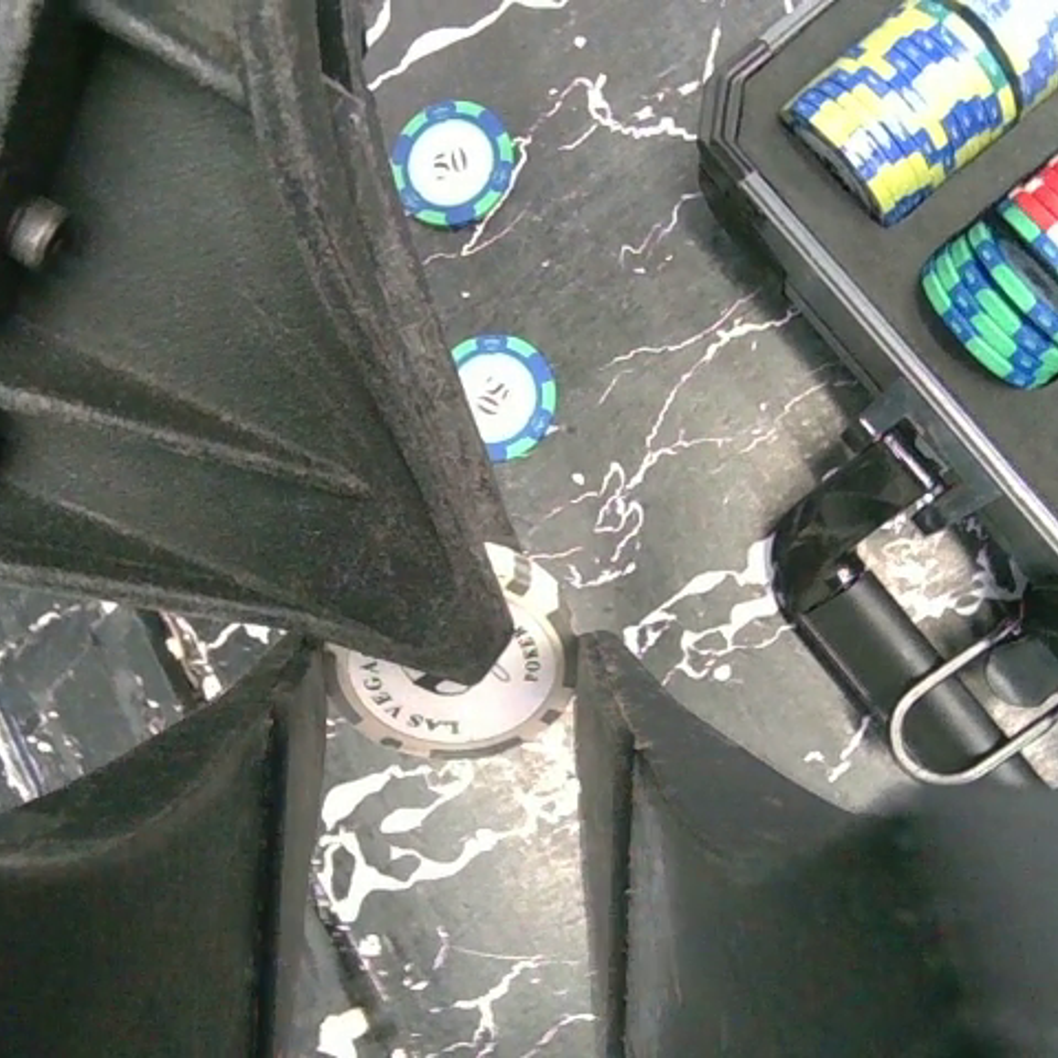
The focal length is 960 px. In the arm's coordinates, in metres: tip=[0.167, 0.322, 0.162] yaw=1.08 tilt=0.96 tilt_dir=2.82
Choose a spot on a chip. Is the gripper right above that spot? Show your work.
Chip: pixel (452, 153)
Spot straight below the gripper: (454, 651)
Error right in the image: about -0.038 m
Error up in the image: about 0.149 m
Image right, in the arm's axes = (cos(yaw), sin(yaw)) = (cos(1.08), sin(1.08)) = (0.471, 0.882)
Image up, in the arm's axes = (-sin(yaw), cos(yaw)) = (-0.882, 0.471)
Move = error right * image right + error up * image up = -0.038 * (0.471, 0.882) + 0.149 * (-0.882, 0.471) = (-0.149, 0.037) m
New position = tip + move = (0.167, 0.322) + (-0.149, 0.037) = (0.018, 0.359) m
Length of the move = sqrt((-0.149)^2 + 0.037^2) = 0.154 m
Lined up (within 0.02 m)? 0.154 >= 0.02, so no
